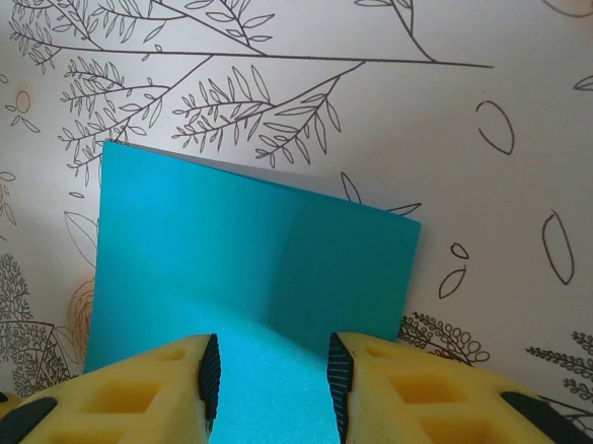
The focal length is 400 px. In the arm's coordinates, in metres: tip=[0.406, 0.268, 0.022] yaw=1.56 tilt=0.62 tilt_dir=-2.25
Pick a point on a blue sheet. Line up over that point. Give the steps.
Blue sheet: pixel (267, 266)
Spot straight below the gripper: (289, 340)
Offset right in the picture ≈ -0.006 m
Offset up in the picture ≈ 0.019 m
Picture right, in the arm's axes = (cos(yaw), sin(yaw)) = (cos(1.56), sin(1.56)) = (0.011, 1.000)
Picture up, in the arm's axes = (-sin(yaw), cos(yaw)) = (-1.000, 0.011)
Move = offset right × picture right + offset up × picture up = -0.006 × (0.011, 1.000) + 0.019 × (-1.000, 0.011) = (-0.019, -0.006) m
Goal = tip + move = (0.406, 0.268) + (-0.019, -0.006) = (0.387, 0.262) m
Distance to move = √((-0.019)² + (-0.006)²) = 0.01992 m
Lined up before the move (within 0.02 m)? 0.01992 < 0.02, so yes
